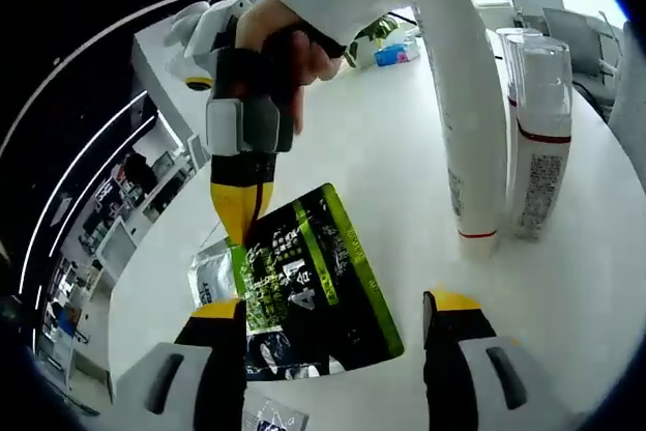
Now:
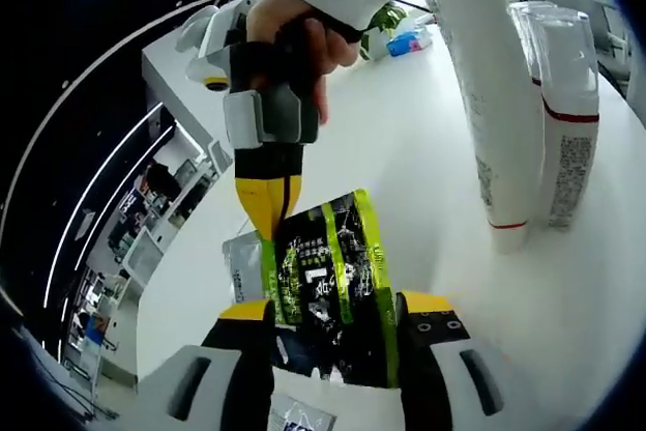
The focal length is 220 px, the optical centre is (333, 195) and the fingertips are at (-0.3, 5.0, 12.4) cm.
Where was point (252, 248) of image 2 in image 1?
[220, 257]
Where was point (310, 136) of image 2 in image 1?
[285, 145]
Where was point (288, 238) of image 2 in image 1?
[259, 239]
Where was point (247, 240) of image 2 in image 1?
[215, 251]
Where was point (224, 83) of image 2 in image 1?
[207, 84]
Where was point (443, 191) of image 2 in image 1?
[416, 199]
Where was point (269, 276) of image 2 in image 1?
[242, 278]
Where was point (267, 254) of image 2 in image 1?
[238, 258]
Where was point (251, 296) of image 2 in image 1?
[221, 298]
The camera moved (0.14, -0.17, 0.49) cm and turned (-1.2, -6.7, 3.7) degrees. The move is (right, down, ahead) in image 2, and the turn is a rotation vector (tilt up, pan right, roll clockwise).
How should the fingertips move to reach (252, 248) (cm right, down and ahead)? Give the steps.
In image 1: (220, 257)
Lens distortion: too large to triangulate
Estimated depth ≈ 15.9 cm
Right of the camera ≈ -6.3 cm
Down from the camera ≈ 4.1 cm
Offset = (right, down, depth) - fingertips = (-6.3, 4.1, 15.9) - (-0.3, 5.0, 12.4) = (-6.0, -0.9, 3.5) cm
Between the fingers? no
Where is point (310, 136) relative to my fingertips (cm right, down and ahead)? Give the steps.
In image 1: (285, 145)
Lens distortion: small
Corrected for the turn = (285, 145) rotated by (1.2, 6.7, -3.7) degrees = (308, 143)
Shift in y = 143 - 136 = 7 px, too small to triangulate
Estimated depth ≈ 13.6 cm
Right of the camera ≈ -1.5 cm
Down from the camera ≈ -3.8 cm
Offset = (right, down, depth) - fingertips = (-1.5, -3.8, 13.6) - (-0.3, 5.0, 12.4) = (-1.2, -8.8, 1.2) cm
Between the fingers? no
